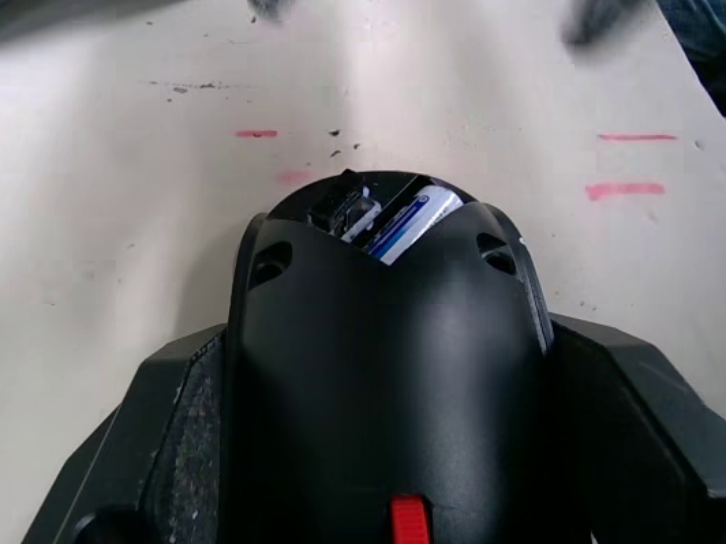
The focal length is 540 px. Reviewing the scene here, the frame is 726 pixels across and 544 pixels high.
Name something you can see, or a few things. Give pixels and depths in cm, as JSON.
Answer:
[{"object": "table", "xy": [622, 190], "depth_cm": 13.9}, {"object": "blue-and-silver battery", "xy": [408, 224], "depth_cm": 10.2}]

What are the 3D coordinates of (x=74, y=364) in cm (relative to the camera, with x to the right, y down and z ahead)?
(-5.8, 1.9, 10.4)

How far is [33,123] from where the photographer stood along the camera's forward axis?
0.14 meters

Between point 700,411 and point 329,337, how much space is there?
49 millimetres

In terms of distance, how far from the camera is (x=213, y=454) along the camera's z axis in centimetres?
7.4

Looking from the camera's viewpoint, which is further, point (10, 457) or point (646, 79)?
point (646, 79)

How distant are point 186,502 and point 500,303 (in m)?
0.06

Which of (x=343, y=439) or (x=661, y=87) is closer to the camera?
(x=343, y=439)

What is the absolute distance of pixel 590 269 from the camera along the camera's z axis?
124mm

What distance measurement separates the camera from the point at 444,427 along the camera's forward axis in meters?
0.08

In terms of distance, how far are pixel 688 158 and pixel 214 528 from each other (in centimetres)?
14.7

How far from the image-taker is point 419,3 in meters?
0.19

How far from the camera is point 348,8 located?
0.18 meters

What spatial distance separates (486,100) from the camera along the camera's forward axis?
0.517 ft

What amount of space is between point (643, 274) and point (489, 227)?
0.149ft

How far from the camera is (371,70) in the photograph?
164 mm

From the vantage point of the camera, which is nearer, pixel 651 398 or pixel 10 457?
pixel 651 398

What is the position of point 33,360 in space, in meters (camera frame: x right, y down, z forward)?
(-0.067, 0.018, 0.104)
